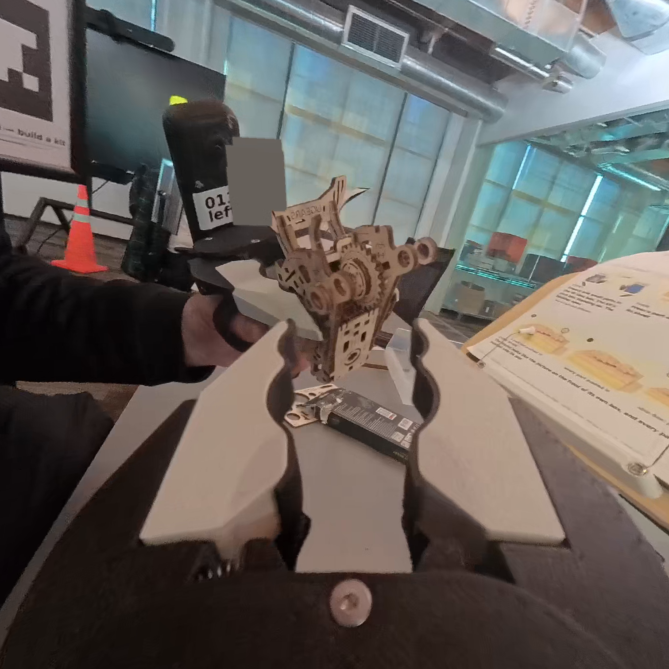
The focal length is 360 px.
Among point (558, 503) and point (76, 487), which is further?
point (76, 487)

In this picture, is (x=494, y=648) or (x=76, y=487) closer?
(x=494, y=648)

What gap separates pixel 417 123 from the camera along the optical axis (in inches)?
201.14

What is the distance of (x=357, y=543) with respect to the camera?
35.0 cm

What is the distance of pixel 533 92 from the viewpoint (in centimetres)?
410.2

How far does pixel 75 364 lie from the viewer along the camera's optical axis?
1.089ft

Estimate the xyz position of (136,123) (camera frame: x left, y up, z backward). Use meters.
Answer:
(1.656, 1.759, -3.260)

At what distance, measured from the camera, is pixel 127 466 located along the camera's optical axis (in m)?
0.07

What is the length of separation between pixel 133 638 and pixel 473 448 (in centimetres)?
6.5

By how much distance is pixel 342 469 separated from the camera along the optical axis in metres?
0.46

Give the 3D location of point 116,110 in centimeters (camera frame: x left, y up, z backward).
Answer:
(178.3, 182.9, -320.3)

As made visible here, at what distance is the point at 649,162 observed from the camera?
4213 millimetres

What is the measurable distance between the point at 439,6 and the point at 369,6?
158.7cm

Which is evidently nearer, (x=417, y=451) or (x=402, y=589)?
(x=402, y=589)

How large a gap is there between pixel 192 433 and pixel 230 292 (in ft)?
0.46

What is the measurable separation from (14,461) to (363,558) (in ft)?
1.11

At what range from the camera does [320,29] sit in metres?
3.93
